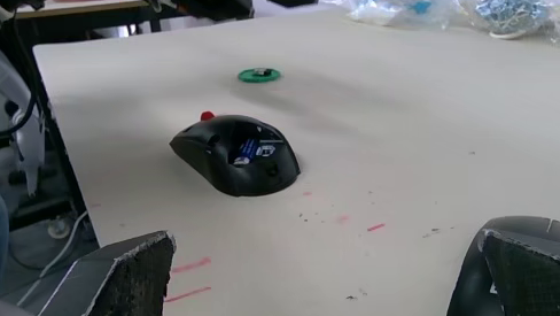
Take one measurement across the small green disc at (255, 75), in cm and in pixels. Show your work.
Real size ≈ 5.0 cm
Opposite edges: (238, 75), (280, 75)
Apparent size = 280 − 238 = 42 px
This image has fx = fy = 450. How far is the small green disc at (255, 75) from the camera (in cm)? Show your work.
Depth = focal length × real size / apparent size = 450 × 5.0 / 42 = 53.6 cm
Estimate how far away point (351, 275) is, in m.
0.22
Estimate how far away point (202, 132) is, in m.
0.31
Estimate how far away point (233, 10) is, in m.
0.34
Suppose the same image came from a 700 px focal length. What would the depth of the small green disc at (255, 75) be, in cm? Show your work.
Depth = focal length × real size / apparent size = 700 × 5.0 / 42 = 83.3 cm
